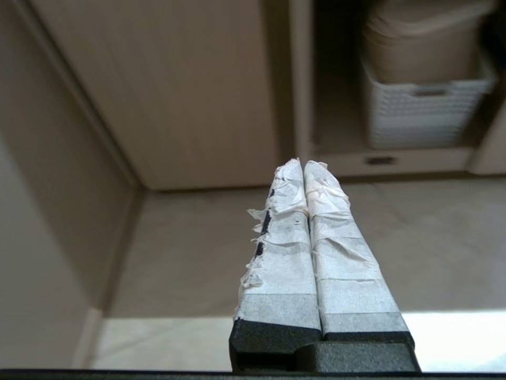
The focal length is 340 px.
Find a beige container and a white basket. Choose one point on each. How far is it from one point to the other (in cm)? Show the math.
Beige container: at (419, 32), depth ≈ 66.8 cm
White basket: at (419, 114), depth ≈ 81.8 cm
Difference across the image ≈ 14.1 cm
Depth difference = 81.8 − 66.8 = 15.0 cm
Total distance = √(difference across the image² + depth difference²) = √(14.1² + 15.0²) = 20.6 cm
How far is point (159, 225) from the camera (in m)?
0.92
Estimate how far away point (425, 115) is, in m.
0.82
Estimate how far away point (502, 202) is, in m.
0.87
